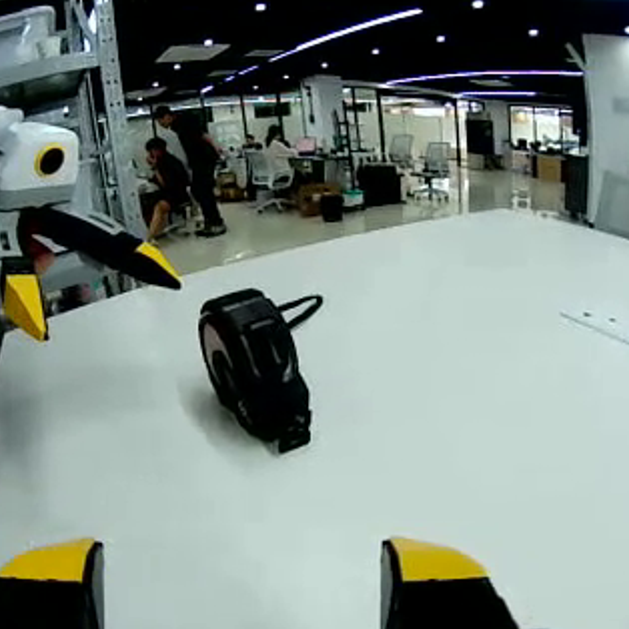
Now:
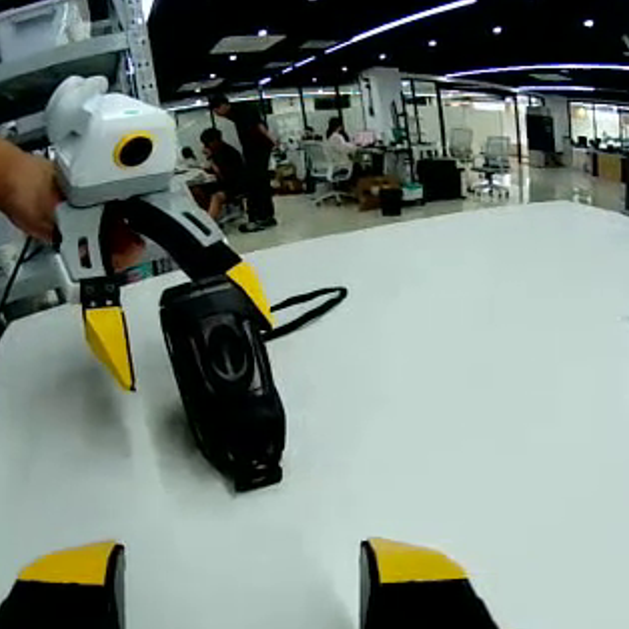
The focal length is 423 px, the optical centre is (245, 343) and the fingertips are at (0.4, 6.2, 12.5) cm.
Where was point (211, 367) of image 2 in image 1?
[258, 358]
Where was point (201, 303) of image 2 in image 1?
[247, 311]
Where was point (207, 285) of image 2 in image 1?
[248, 297]
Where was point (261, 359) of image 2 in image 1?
[292, 352]
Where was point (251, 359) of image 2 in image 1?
[287, 352]
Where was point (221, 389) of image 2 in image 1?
[266, 374]
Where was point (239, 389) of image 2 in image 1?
[278, 374]
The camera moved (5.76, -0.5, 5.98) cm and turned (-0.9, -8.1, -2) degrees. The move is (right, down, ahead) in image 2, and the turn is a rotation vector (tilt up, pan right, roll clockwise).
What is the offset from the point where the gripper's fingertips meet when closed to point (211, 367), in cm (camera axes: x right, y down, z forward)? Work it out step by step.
In image 1: (258, 358)
Lens distortion: small
With the camera's turn undone = (258, 358) rotated by (0.9, 8.1, 2) degrees = (318, 353)
Shift in x = 318 − 211 = 107 px
Pixels from centre = 318 − 245 = 73 px
Depth = (focal length × move right − pixels from centre × move ahead) / shift = (423 × 5.76 − 73 × 5.98) / 107 = (2436.48 − 436.54) / 107 = 1999.94 / 107 = 18.7 cm
Right of the camera = (x − centre x) × depth / focal length = (211 − 245) × 18.7 / 423 = -1.5 cm
Down from the camera = (y − centre y) × depth / focal length = (367 − 343) × 18.7 / 423 = 1.1 cm
From the fingertips = (right, down, depth) − fingertips = (-1.5, 1.1, 18.7) − (0.4, 6.2, 12.5) = (-1.9, -5.1, 6.2) cm
Between the fingers? no
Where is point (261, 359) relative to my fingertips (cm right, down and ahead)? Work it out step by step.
In image 1: (292, 352)
Lens distortion: small
With the camera's turn undone = (292, 352) rotated by (0.9, 8.1, 2) degrees = (354, 348)
Shift in x = 354 − 261 = 93 px
Pixels from centre = 354 − 245 = 109 px
Depth = (focal length × move right − pixels from centre × move ahead) / shift = (423 × 5.76 − 109 × 5.98) / 93 = (2436.48 − 651.82) / 93 = 1784.66 / 93 = 19.2 cm
Right of the camera = (x − centre x) × depth / focal length = (261 − 245) × 19.2 / 423 = 0.7 cm
Down from the camera = (y − centre y) × depth / focal length = (359 − 343) × 19.2 / 423 = 0.7 cm
From the fingertips = (right, down, depth) − fingertips = (0.7, 0.7, 19.2) − (0.4, 6.2, 12.5) = (0.3, -5.5, 6.7) cm
Between the fingers? no
